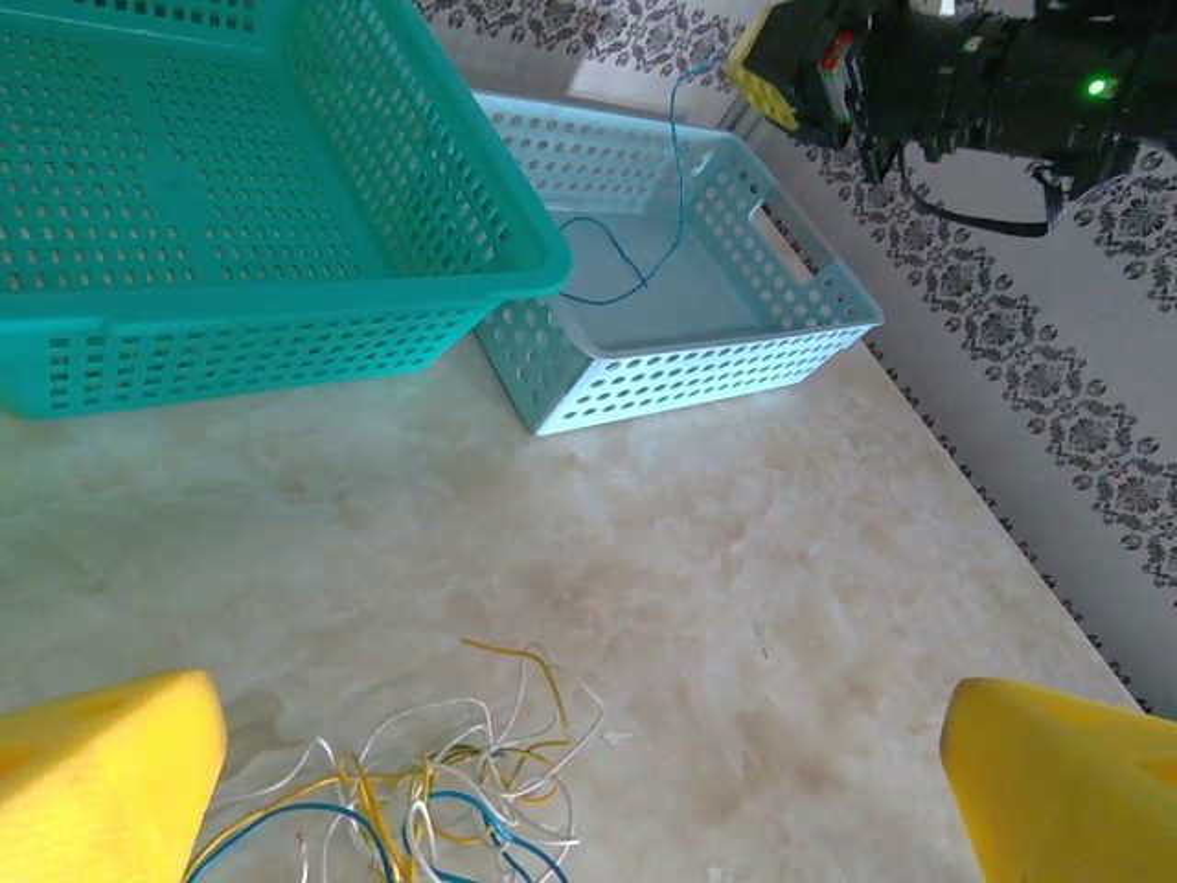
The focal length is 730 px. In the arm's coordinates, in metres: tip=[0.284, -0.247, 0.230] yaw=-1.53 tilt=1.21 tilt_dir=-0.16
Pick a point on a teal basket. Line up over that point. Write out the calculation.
Teal basket: pixel (263, 194)
Going straight down, the gripper lands: below the picture
Gap right in the picture ≈ -0.104 m
Gap up in the picture ≈ 0.349 m
Picture right, in the arm's axes = (cos(yaw), sin(yaw)) = (cos(-1.53), sin(-1.53)) = (0.041, -0.999)
Picture up, in the arm's axes = (-sin(yaw), cos(yaw)) = (0.999, 0.041)
Move = gap right · picture right + gap up · picture up = -0.104 · (0.041, -0.999) + 0.349 · (0.999, 0.041) = (0.344, 0.118) m
Target = tip + move = (0.284, -0.247) + (0.344, 0.118) = (0.628, -0.129) m
Length of the move = √(0.344² + 0.118²) = 0.364 m
Already lined up (within 0.02 m)? 0.364 ≥ 0.02, so no
